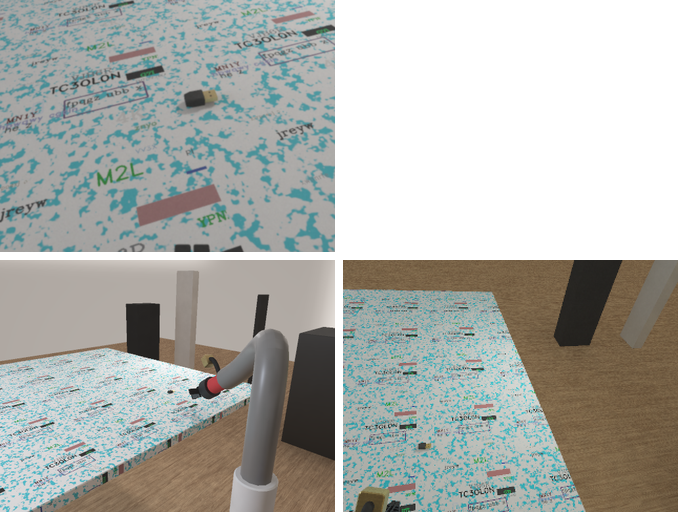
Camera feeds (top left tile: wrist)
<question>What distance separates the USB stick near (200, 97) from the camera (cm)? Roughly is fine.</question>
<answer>25 centimeters</answer>
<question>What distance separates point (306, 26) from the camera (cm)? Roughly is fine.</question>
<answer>33 centimeters</answer>
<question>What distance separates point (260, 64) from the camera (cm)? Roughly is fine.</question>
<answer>29 centimeters</answer>
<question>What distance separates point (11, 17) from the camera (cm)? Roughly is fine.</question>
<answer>47 centimeters</answer>
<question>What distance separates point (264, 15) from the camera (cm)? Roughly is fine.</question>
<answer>37 centimeters</answer>
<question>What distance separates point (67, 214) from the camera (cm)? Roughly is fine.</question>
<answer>19 centimeters</answer>
